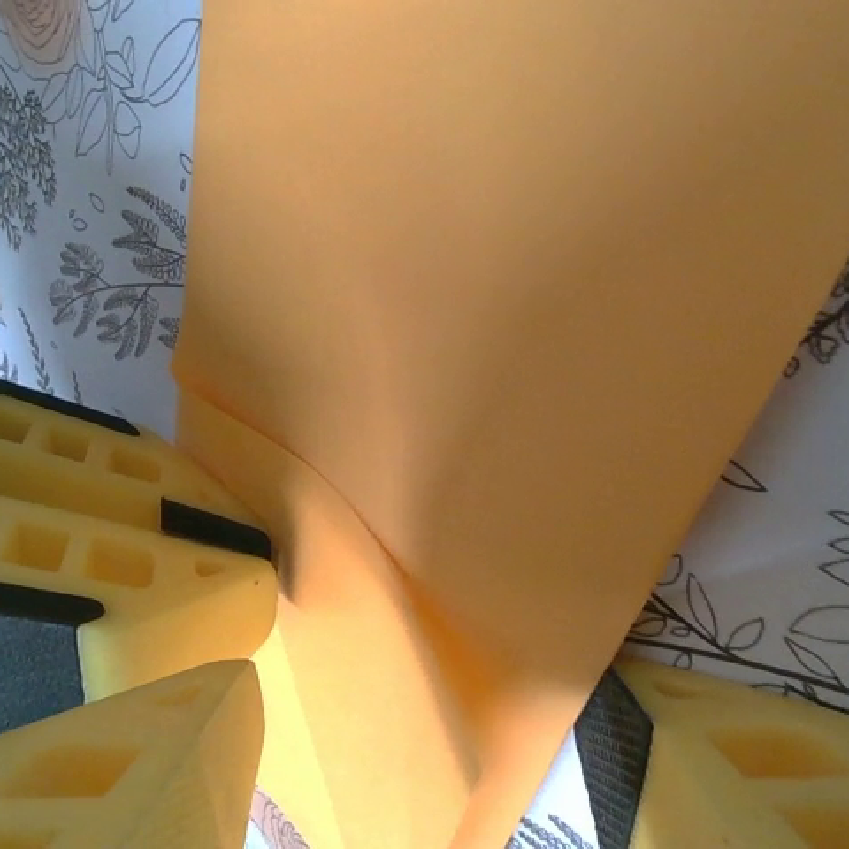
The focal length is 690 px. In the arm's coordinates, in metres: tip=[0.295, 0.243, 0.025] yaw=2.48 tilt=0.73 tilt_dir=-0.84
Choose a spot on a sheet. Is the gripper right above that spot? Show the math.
Sheet: pixel (554, 266)
Spot straight below the gripper: (469, 652)
Error right in the picture ≈ 0.010 m
Error up in the picture ≈ 0.055 m
Picture right, in the arm's axes = (cos(yaw), sin(yaw)) = (cos(2.48), sin(2.48)) = (-0.789, 0.614)
Picture up, in the arm's axes = (-sin(yaw), cos(yaw)) = (-0.614, -0.789)
Move = error right × picture right + error up × picture up = 0.010 × (-0.789, 0.614) + 0.055 × (-0.614, -0.789) = (-0.042, -0.037) m
Goal = tip + move = (0.295, 0.243) + (-0.042, -0.037) = (0.253, 0.206) m
Distance to move = √((-0.042)² + (-0.037)²) = 0.056 m
Lined up (within 0.02 m)? 0.056 ≥ 0.02, so no
